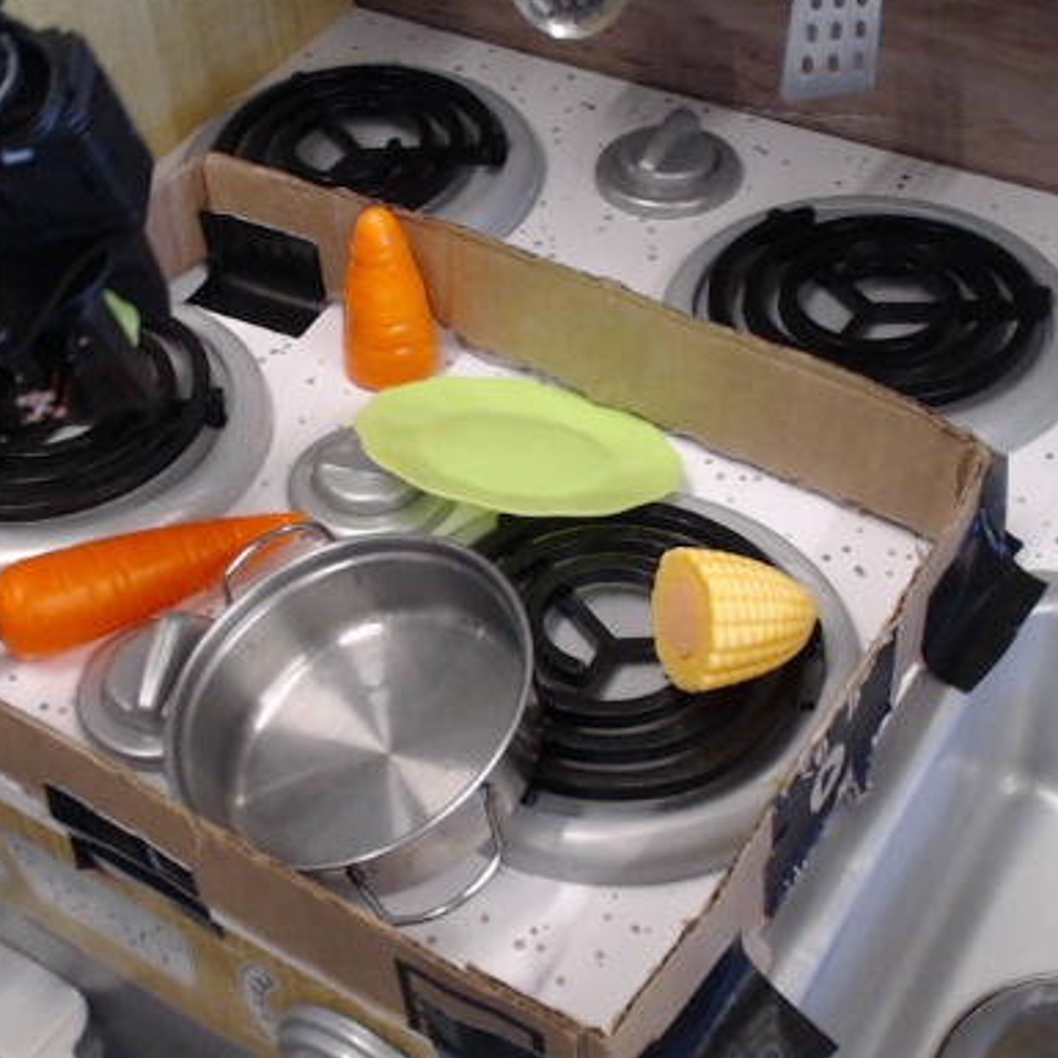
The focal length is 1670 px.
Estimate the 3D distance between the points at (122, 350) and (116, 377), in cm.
1.8
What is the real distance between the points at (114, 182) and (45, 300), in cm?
3.5
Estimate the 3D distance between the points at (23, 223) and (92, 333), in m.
0.034
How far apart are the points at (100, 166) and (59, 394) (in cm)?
6.2
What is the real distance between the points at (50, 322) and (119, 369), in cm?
2.6
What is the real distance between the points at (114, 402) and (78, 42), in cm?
11.3
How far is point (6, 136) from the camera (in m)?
0.415
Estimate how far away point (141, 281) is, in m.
0.505
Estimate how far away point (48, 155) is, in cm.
42.1
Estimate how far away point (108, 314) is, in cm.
46.3
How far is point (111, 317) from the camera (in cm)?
46.4
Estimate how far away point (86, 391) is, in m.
0.490
